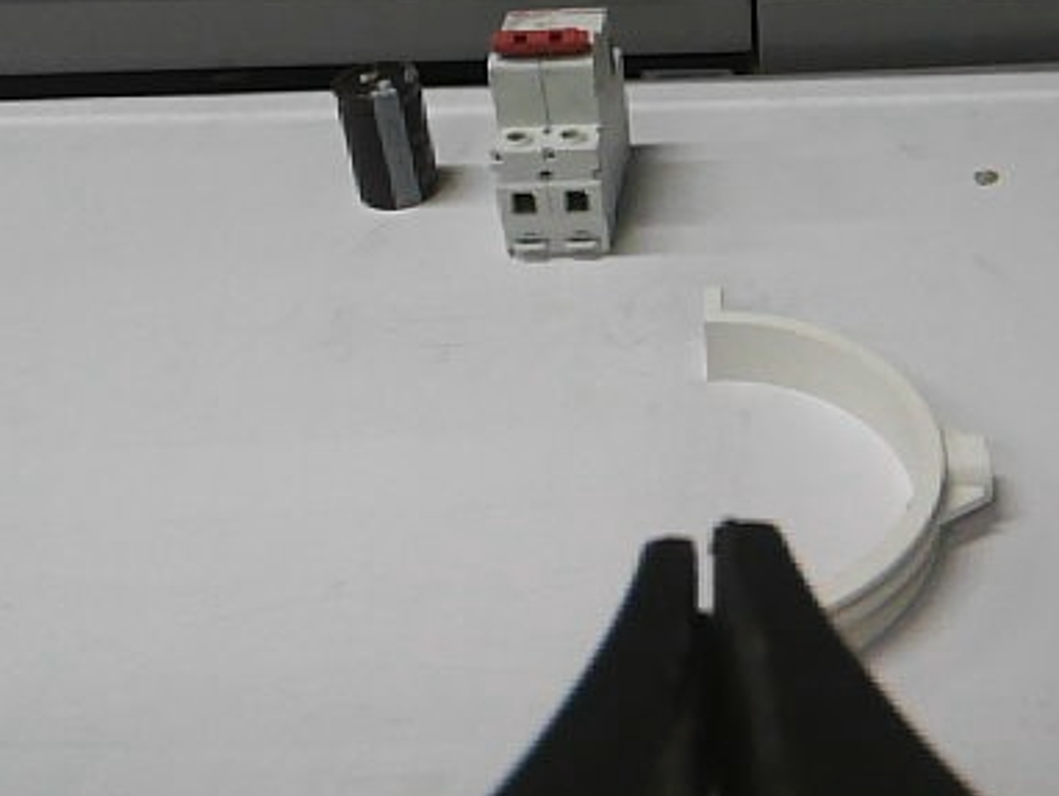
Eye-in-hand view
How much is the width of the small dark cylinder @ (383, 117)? Maybe 1.1 in.
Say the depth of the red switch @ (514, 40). Approximately 17.3 in.
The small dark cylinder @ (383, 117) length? I'd guess 2.0 in.
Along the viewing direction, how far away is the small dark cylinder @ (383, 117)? Somewhere near 18.7 in.
